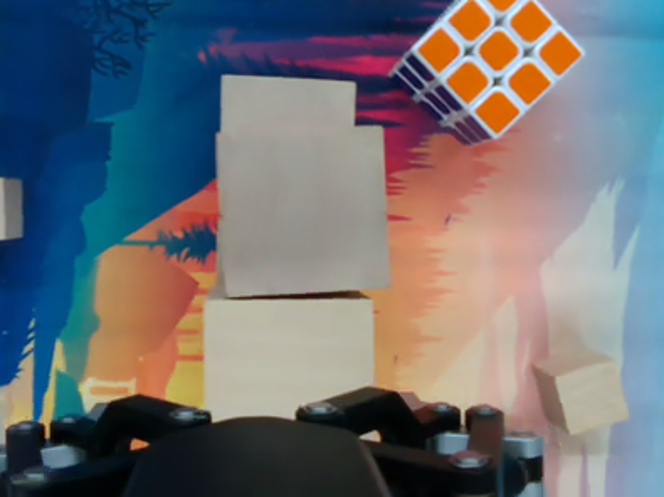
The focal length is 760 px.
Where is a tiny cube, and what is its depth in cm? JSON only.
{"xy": [579, 378], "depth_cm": 36.3}
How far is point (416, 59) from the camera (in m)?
0.336
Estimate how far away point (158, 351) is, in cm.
38.7
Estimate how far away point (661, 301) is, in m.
0.394
